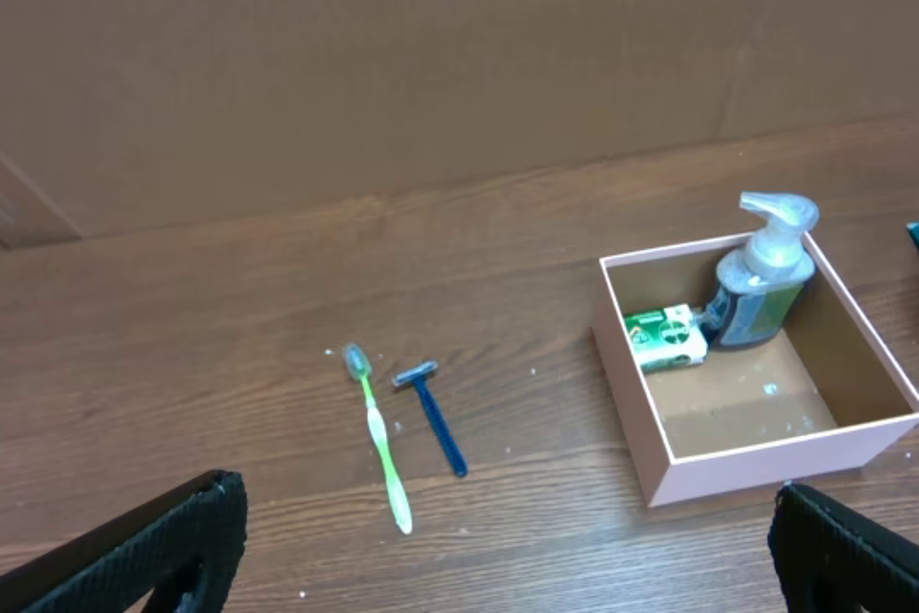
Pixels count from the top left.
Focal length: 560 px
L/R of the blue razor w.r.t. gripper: Left.
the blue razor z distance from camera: 522 millimeters.
